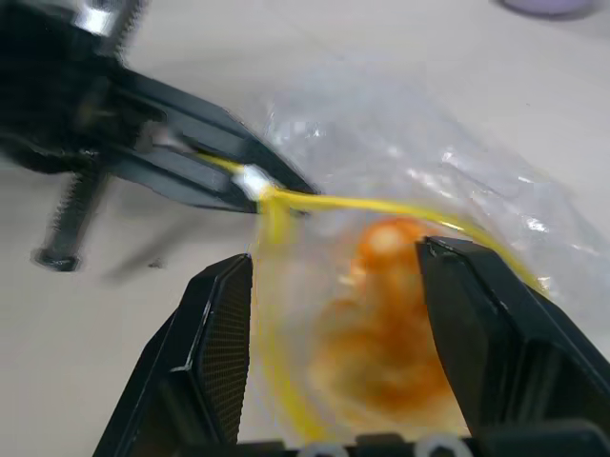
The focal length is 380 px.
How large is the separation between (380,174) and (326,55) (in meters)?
0.143

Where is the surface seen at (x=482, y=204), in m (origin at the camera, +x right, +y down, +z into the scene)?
(0.104, -0.014, 0.215)

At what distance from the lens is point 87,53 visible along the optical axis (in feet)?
0.379

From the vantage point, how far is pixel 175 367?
0.060m

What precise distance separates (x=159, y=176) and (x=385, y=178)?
0.136 metres

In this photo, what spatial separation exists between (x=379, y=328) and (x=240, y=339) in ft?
0.205

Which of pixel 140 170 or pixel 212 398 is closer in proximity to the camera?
pixel 212 398

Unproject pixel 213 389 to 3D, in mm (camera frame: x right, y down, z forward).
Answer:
(-15, 28, 65)

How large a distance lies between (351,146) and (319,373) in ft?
0.472

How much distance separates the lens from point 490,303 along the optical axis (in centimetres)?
6.5

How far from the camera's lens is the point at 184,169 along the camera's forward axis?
0.127 m

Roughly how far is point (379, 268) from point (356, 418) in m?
0.054

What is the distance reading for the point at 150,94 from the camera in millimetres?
125

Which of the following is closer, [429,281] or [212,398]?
[212,398]

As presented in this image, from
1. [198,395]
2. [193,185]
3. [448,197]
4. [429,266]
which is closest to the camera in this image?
[198,395]

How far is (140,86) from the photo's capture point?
0.126m

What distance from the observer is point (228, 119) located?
126mm

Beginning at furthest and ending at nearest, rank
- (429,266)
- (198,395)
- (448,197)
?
1. (448,197)
2. (429,266)
3. (198,395)

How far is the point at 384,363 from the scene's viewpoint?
0.419 feet

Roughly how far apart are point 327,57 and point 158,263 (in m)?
0.221

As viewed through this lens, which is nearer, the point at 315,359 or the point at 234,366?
the point at 234,366

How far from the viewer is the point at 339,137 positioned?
0.781 ft

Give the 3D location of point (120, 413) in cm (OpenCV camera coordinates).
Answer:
(-2.8, 2.9, 5.7)
